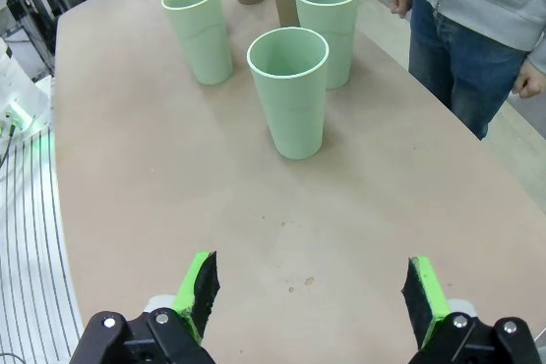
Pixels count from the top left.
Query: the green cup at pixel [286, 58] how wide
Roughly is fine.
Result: About 3 inches across.
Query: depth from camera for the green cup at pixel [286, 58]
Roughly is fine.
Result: 17 inches or so.
